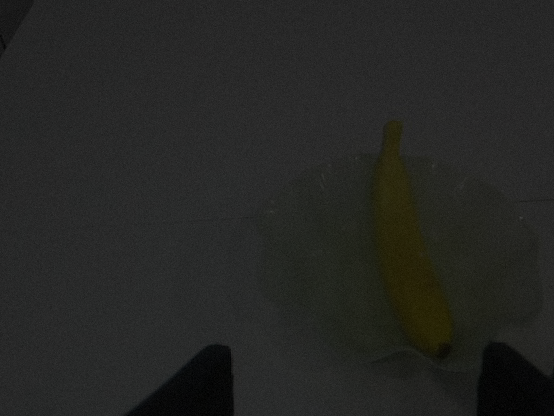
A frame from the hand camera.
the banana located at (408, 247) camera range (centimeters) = 42.6
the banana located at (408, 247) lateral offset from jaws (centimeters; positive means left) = -4.6
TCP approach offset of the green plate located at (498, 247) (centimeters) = 30.0
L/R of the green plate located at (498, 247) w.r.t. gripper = right
